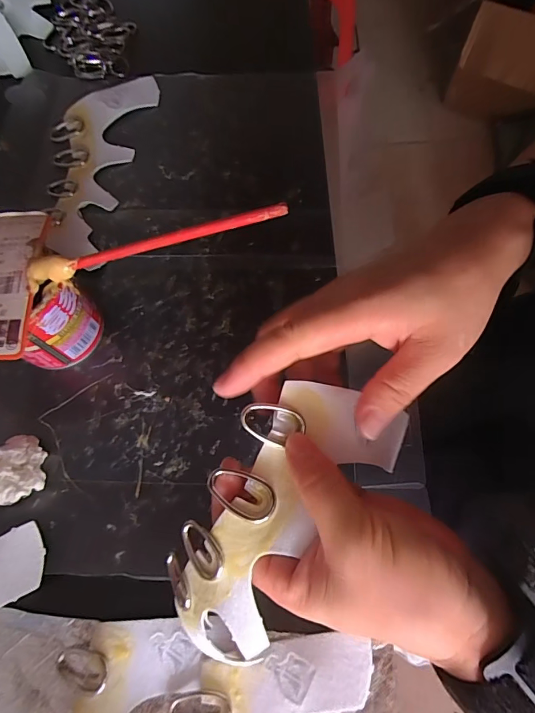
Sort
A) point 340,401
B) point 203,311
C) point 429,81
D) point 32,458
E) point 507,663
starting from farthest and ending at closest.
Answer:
point 429,81 → point 203,311 → point 32,458 → point 340,401 → point 507,663

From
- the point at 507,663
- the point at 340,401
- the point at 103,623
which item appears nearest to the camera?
the point at 507,663

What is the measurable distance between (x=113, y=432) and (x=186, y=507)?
0.241 feet

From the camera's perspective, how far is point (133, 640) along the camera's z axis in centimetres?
23.1

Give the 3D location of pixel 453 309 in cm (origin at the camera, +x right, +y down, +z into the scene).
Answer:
(8.2, -2.1, 17.9)

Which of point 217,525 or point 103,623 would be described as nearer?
point 217,525

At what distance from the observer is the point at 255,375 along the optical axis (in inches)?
7.31

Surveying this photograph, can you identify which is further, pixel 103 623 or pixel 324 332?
pixel 103 623

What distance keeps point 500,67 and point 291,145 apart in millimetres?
1194

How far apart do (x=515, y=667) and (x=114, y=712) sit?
0.204 meters

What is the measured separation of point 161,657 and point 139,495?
9.0cm

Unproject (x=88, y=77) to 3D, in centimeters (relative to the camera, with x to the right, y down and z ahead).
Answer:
(-17.9, -28.0, 40.8)

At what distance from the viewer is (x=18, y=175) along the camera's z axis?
356mm

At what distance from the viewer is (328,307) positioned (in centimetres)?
18.2

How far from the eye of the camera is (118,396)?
289 mm

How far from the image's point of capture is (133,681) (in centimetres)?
22.5

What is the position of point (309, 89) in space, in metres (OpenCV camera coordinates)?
(0.040, -0.253, 0.387)

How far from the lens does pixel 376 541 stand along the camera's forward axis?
161mm

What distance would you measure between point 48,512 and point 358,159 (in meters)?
1.418

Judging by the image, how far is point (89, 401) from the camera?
289 mm

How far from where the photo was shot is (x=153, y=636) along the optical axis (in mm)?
231

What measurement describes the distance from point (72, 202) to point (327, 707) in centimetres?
39.7

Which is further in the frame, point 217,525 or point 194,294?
point 194,294
